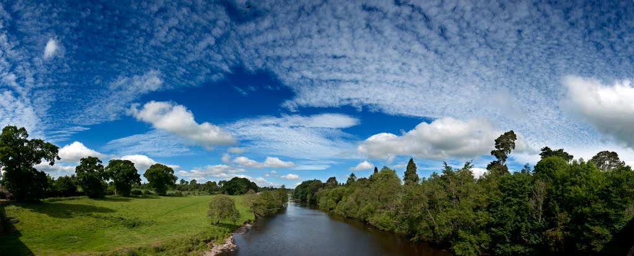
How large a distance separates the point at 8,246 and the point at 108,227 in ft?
43.8

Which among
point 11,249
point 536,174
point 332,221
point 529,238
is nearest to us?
point 11,249

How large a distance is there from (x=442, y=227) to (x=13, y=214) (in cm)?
5702

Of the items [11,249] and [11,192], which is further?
[11,192]

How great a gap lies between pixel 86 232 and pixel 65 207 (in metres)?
17.2

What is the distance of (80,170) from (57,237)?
44.9 m

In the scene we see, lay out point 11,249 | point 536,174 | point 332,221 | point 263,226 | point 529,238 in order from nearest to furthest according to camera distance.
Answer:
point 11,249, point 529,238, point 536,174, point 263,226, point 332,221

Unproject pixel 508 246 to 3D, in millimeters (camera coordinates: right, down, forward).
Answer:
(24674, 15266, 35969)

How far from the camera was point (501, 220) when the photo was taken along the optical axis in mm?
36250

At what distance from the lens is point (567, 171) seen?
34.5m

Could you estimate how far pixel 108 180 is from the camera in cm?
7162

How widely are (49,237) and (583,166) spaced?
59771 mm

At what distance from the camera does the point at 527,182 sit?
120 feet

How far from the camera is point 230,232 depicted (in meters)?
50.5

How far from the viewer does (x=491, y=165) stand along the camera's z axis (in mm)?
69500

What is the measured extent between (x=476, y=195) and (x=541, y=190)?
7.50 metres

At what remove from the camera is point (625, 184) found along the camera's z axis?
2759cm

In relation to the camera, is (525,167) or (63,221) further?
(525,167)

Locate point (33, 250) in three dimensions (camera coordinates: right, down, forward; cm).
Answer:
(-2536, 1098, 2495)

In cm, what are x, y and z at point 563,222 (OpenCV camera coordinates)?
(2777, 1065, 3152)

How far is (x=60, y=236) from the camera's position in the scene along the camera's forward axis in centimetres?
3042

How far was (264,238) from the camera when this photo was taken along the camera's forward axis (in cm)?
4906

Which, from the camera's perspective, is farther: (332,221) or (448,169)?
(332,221)
